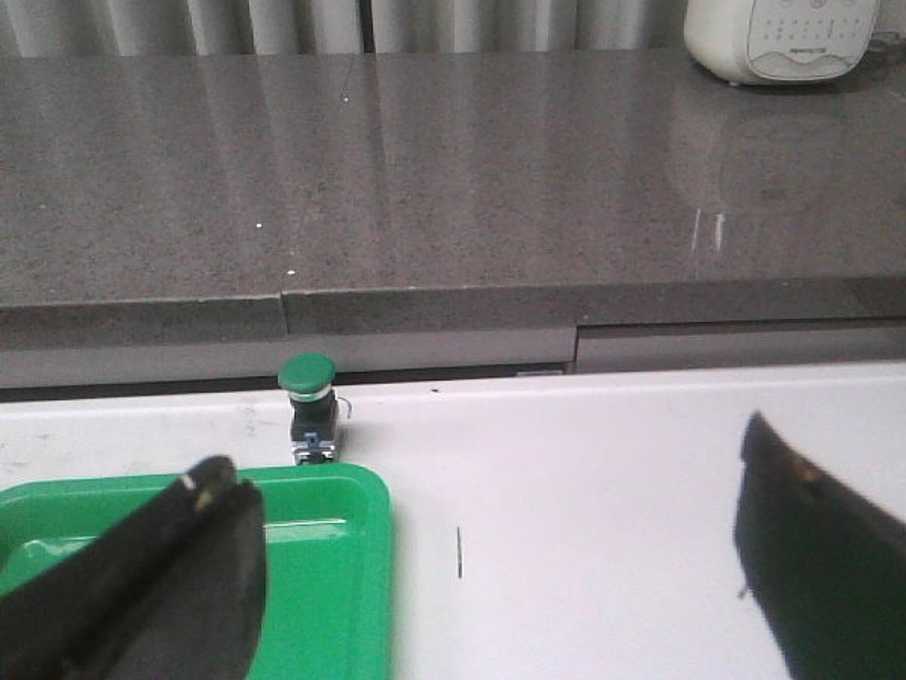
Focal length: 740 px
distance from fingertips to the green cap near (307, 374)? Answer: 16.1 in
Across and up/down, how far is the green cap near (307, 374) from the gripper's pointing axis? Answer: left 4.8 in and down 6.1 in
